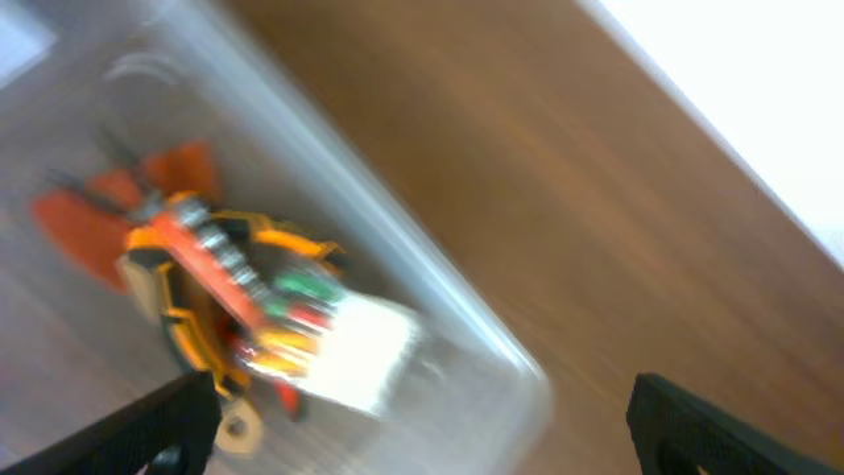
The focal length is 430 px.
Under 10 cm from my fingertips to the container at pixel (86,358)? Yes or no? No.
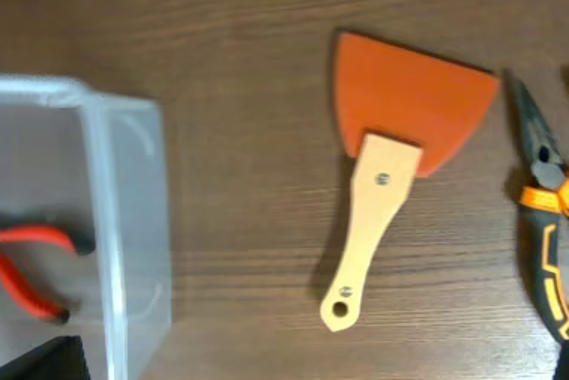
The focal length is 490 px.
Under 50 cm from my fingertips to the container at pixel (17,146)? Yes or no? Yes.
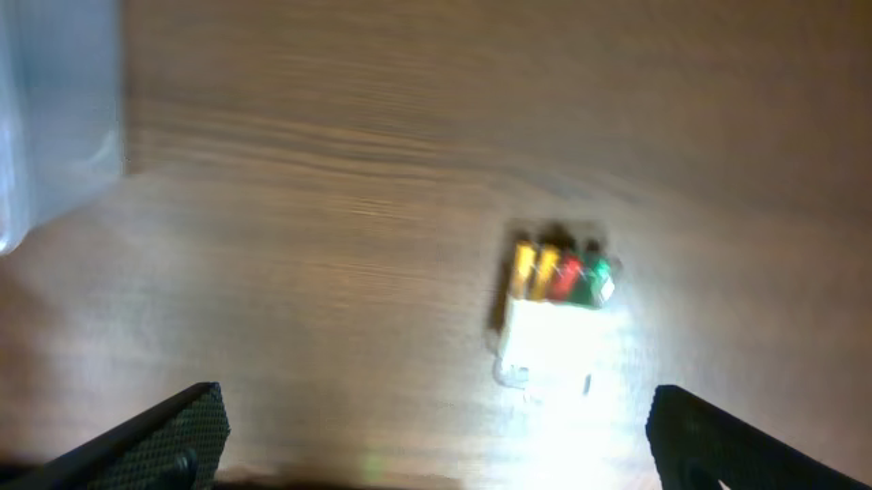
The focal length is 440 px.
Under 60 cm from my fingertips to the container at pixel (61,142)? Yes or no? Yes.
